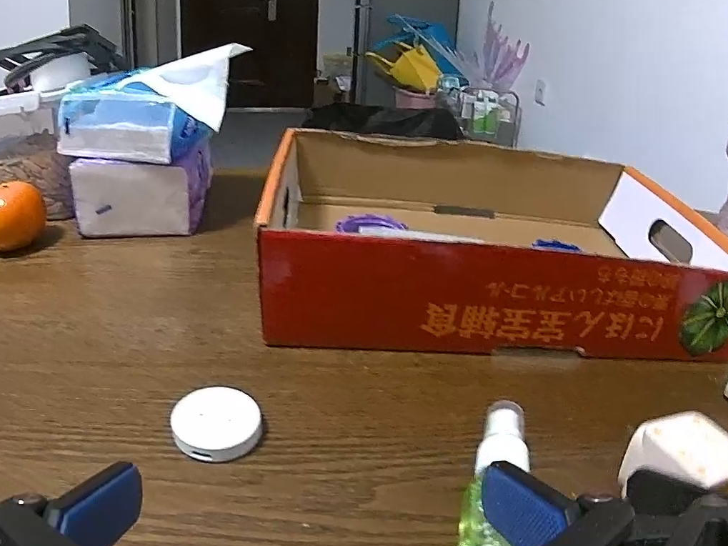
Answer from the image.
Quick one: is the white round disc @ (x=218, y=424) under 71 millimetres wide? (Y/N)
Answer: Y
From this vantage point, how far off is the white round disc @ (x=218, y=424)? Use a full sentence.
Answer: Relative to the camera, the white round disc @ (x=218, y=424) sits at a depth of 235 millimetres.
